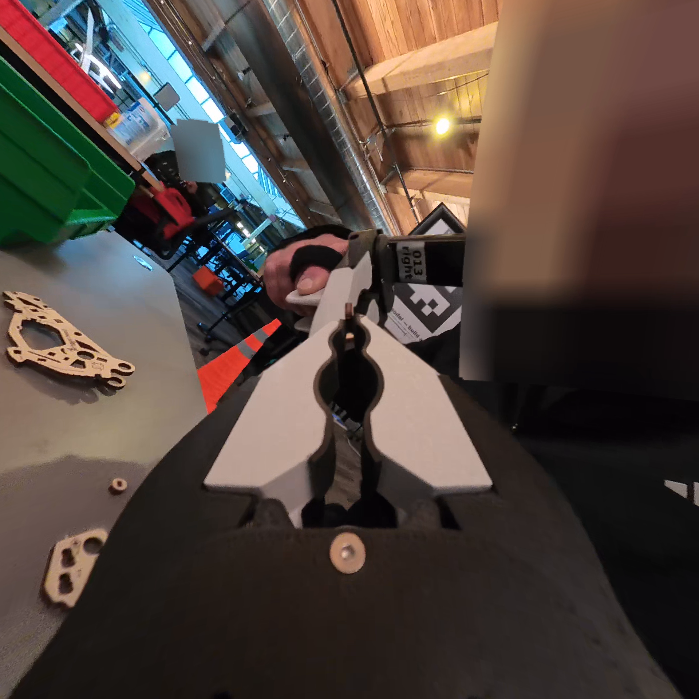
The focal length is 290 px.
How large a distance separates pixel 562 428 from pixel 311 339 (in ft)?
0.728

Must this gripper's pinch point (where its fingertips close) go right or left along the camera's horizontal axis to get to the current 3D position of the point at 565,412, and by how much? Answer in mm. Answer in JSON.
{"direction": "right", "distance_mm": 170}

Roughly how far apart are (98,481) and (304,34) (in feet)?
13.912

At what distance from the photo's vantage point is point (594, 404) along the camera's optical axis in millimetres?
220

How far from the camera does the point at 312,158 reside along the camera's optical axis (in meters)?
4.056

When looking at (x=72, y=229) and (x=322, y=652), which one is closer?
(x=322, y=652)

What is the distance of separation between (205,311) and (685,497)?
4145mm

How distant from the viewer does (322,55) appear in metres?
3.454

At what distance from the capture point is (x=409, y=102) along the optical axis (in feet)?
11.108

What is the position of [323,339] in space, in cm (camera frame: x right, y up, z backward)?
(-1.0, 0.4, -11.2)

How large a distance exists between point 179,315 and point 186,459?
459mm

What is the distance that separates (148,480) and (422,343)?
0.443 metres

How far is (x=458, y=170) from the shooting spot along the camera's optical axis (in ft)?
11.724

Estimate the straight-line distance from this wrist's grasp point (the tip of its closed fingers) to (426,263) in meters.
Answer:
0.155

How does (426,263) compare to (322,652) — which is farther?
(426,263)

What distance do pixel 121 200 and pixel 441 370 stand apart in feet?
1.607

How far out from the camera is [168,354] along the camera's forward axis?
1.086 ft

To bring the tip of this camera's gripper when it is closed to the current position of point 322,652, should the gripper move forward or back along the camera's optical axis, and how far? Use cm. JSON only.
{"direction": "back", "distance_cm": 11.2}

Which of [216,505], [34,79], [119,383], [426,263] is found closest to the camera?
[216,505]

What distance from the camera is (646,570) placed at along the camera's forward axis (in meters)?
0.154

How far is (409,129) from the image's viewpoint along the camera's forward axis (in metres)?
3.677

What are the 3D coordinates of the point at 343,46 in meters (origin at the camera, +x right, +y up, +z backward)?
(-0.070, 3.513, -3.395)

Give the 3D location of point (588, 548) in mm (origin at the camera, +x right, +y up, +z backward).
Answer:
(43, -36, -53)

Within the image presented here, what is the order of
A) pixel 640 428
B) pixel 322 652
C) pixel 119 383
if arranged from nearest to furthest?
pixel 322 652 < pixel 640 428 < pixel 119 383

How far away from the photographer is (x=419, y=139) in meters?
3.673

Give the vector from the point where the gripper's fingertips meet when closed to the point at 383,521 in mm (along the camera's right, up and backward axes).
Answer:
(29, -163, -100)

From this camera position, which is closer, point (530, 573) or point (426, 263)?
point (530, 573)
